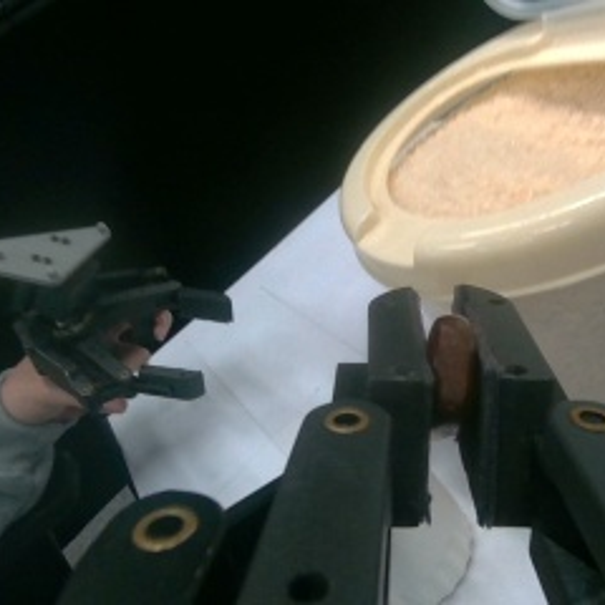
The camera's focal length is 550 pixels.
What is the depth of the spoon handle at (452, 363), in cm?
9.3
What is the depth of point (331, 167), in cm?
138.9
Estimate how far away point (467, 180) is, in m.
0.244
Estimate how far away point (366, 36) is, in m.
1.327
